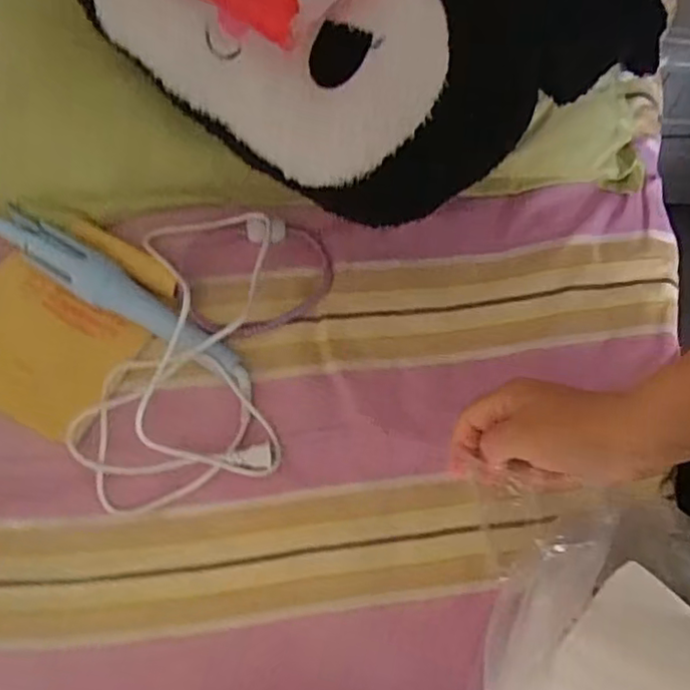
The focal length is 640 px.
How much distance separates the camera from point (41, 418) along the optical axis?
689mm

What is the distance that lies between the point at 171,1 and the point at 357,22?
16.1 centimetres

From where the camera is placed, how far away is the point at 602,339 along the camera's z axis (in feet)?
2.292

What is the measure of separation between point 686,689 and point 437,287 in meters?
0.450

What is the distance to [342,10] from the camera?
1.743ft

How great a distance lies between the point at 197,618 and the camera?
0.627 metres

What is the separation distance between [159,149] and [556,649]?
0.619 metres

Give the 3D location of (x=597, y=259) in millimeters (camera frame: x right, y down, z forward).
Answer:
(284, -96, 719)

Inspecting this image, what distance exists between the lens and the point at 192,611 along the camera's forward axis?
62.8 centimetres

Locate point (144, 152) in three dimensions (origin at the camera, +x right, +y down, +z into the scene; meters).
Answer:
(-0.212, -0.203, 0.706)

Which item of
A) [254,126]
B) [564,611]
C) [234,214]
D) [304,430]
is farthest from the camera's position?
[234,214]

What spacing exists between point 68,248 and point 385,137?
1.214 ft

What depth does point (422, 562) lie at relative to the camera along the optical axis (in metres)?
0.642

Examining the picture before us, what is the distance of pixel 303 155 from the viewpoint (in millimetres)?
586

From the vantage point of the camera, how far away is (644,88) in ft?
2.518

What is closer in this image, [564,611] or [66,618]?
[564,611]

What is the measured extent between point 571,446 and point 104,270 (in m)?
0.528

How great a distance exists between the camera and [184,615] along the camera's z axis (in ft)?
2.057

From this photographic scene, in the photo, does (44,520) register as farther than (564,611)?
Yes

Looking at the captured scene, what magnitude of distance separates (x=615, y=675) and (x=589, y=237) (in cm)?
45.2

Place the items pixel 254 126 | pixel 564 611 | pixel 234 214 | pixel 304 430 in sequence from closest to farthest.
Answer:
pixel 564 611, pixel 254 126, pixel 304 430, pixel 234 214

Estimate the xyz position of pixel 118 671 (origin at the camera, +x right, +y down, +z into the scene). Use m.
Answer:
(-0.219, 0.317, 0.616)
